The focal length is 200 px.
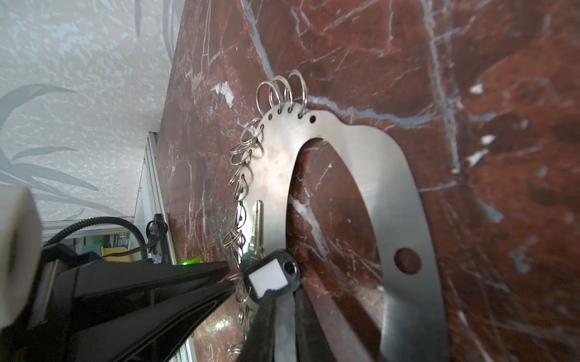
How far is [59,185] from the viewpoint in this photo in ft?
1.541

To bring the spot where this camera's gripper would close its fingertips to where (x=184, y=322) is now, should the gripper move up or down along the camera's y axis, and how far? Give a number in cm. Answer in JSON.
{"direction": "down", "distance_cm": 3.6}

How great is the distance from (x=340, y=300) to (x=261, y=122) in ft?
0.371

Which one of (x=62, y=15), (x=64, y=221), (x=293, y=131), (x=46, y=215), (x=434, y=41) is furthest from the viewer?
(x=64, y=221)

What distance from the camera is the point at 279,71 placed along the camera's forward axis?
0.450ft

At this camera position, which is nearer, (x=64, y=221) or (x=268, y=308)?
(x=268, y=308)

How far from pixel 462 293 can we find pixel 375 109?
0.070 metres

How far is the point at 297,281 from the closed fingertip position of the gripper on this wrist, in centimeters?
2.1

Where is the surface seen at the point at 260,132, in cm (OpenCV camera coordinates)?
(-1.6, -3.3, 14.6)

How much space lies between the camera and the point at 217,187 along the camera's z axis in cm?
20.2

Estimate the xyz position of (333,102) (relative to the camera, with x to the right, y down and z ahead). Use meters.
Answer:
(0.026, -0.039, 0.105)

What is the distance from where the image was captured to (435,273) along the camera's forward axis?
0.071m

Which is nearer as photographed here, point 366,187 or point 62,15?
point 366,187

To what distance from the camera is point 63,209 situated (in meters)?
0.510

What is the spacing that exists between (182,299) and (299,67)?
147mm

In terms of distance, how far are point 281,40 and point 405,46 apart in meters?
0.084

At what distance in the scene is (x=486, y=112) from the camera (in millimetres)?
63

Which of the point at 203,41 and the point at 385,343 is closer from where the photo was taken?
the point at 385,343

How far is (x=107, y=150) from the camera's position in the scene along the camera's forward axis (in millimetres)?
469

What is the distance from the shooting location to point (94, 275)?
112 mm

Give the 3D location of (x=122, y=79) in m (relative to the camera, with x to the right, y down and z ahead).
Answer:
(-0.311, -0.188, 0.396)

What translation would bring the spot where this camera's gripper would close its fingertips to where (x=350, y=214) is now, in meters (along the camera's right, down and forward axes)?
(0.033, -0.036, 0.002)

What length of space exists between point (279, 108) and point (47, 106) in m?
0.496

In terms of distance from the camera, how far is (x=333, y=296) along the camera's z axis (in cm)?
10.1

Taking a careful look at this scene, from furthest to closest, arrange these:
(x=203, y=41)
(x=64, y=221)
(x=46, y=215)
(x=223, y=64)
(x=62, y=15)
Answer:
(x=64, y=221), (x=46, y=215), (x=62, y=15), (x=203, y=41), (x=223, y=64)

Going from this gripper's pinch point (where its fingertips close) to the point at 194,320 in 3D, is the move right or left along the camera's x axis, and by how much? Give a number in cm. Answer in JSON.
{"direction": "left", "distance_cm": 5.7}
